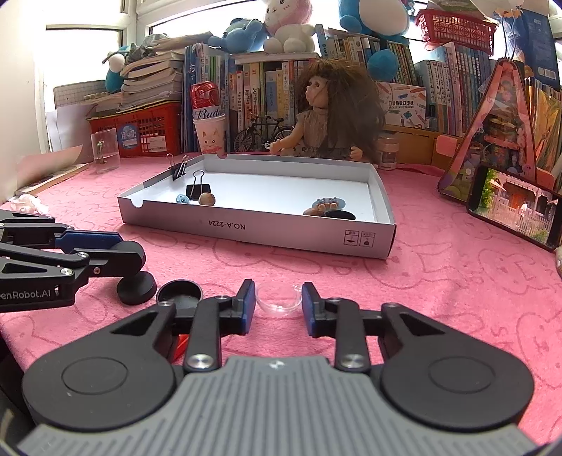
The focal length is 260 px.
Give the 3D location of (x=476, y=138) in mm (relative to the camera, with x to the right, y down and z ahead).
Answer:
(302, -130, 297)

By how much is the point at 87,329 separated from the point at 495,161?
0.525 meters

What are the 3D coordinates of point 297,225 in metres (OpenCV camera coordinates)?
(0.017, 0.002, 0.225)

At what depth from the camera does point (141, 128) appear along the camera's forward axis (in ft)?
2.114

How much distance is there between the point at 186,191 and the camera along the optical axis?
342mm

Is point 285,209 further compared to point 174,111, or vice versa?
point 174,111

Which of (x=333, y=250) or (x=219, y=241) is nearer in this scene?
(x=333, y=250)

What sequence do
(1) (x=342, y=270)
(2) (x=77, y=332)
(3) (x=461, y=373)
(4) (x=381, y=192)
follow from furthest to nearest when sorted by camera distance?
(4) (x=381, y=192), (1) (x=342, y=270), (2) (x=77, y=332), (3) (x=461, y=373)

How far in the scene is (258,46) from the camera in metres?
0.611

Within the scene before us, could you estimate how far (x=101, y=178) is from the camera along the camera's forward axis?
1.597 feet

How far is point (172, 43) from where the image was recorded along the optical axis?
552 millimetres

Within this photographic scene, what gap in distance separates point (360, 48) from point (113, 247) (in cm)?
63.4

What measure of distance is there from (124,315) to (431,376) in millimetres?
187

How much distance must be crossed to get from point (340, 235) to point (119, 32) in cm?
112.4

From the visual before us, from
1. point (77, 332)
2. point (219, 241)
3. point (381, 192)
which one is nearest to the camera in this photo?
point (77, 332)

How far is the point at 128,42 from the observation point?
2.377 feet

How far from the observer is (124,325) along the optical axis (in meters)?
0.070

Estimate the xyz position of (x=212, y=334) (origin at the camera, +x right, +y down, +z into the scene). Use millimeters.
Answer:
(-19, 32, 70)

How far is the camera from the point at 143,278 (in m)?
0.176

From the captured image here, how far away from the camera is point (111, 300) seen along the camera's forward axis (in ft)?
0.554

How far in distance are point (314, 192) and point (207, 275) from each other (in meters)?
0.216

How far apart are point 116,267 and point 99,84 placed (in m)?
0.895

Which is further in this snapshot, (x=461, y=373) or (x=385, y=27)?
(x=385, y=27)
